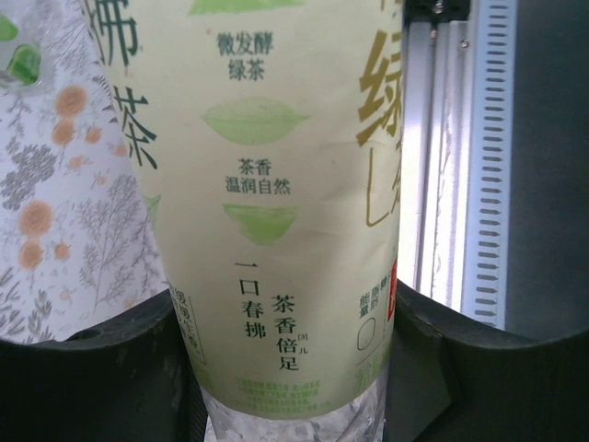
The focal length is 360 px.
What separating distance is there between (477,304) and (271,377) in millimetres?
329

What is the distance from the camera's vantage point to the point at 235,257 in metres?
0.07

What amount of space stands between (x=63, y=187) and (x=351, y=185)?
1.468 feet

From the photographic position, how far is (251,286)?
0.07 metres

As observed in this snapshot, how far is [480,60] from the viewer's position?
0.39 m

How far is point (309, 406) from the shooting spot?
0.08 metres

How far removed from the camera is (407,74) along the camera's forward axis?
1.297ft

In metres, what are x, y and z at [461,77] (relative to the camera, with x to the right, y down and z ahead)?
(0.185, -0.156, 0.387)

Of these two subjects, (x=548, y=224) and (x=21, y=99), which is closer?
(x=548, y=224)

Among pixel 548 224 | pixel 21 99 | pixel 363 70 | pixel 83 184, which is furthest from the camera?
pixel 21 99

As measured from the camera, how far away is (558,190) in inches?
14.03

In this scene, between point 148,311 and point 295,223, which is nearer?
point 295,223

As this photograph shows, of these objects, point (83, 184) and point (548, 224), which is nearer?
point (548, 224)

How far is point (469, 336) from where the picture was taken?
0.247ft

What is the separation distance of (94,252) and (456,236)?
387 millimetres

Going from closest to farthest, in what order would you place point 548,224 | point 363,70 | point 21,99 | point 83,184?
1. point 363,70
2. point 548,224
3. point 83,184
4. point 21,99

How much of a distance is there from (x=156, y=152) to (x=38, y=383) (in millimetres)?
38

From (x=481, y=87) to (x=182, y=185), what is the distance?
414 mm

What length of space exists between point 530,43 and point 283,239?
45.7 cm

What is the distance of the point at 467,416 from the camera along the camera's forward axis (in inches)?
2.52

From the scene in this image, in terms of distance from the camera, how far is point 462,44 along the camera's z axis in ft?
1.29

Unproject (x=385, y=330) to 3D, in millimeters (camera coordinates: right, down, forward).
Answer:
(23, 27, 89)

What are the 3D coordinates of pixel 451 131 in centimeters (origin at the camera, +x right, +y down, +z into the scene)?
(16.9, -9.6, 37.9)
